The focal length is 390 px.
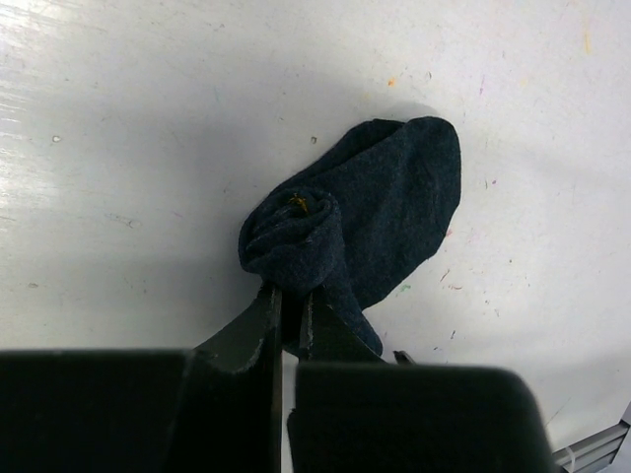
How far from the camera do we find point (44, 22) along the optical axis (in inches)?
4.10

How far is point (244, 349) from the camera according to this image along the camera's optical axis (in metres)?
0.08

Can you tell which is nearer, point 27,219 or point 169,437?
point 169,437

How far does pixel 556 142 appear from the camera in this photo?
0.780ft

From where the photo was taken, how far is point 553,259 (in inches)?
11.34

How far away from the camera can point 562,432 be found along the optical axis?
43.8 centimetres

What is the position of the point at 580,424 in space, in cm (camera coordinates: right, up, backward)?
(32.2, -22.4, -46.2)

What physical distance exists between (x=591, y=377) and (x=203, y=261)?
0.47 m

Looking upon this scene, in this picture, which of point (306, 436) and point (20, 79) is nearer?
point (306, 436)

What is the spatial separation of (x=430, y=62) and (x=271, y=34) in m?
0.08

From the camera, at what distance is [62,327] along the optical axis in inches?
5.28

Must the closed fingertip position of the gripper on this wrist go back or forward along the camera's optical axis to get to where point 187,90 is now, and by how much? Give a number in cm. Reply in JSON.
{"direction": "back", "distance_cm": 2.2}

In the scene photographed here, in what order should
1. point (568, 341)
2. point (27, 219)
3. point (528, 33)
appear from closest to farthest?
point (27, 219), point (528, 33), point (568, 341)

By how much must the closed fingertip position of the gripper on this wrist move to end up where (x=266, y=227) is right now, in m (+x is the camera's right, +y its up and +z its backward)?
(-0.013, 0.022, -0.002)

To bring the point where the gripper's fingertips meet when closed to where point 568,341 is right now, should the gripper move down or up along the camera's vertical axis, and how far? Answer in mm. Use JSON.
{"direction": "down", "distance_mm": 78}

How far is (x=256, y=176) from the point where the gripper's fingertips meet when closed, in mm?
45

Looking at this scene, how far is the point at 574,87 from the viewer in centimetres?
22.7

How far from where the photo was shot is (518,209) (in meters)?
0.24

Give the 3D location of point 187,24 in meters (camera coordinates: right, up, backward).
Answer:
(-0.040, 0.068, -0.121)

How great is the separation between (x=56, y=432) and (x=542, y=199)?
283 mm

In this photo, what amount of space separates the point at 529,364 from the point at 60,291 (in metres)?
0.35

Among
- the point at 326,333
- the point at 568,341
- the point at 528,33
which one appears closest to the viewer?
the point at 326,333

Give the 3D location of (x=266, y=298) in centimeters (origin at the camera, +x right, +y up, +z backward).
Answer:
(-1.4, -1.8, -11.7)

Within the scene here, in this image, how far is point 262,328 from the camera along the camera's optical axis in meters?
0.09

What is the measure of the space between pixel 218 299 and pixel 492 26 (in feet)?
0.58

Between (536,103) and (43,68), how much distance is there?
0.23 metres

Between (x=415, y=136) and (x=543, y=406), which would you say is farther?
(x=543, y=406)
